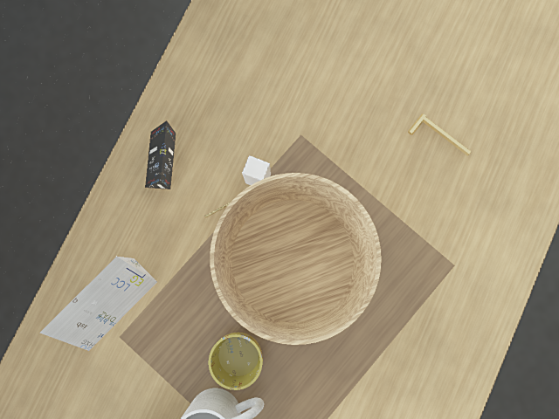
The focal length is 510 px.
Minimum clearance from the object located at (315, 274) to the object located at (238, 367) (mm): 17 millimeters
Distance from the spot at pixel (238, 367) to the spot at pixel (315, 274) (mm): 156 millimeters
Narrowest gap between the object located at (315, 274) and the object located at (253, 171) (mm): 8 millimeters
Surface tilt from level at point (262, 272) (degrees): 0 degrees
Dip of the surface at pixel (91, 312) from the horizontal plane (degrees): 59 degrees
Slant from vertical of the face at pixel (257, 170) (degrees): 90 degrees
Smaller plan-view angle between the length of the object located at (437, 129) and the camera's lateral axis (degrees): 39 degrees
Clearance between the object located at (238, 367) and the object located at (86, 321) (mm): 114 millimeters
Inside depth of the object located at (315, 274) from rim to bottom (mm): 113 millimeters
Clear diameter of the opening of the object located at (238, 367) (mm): 59 millimeters
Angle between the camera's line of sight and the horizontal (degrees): 83 degrees
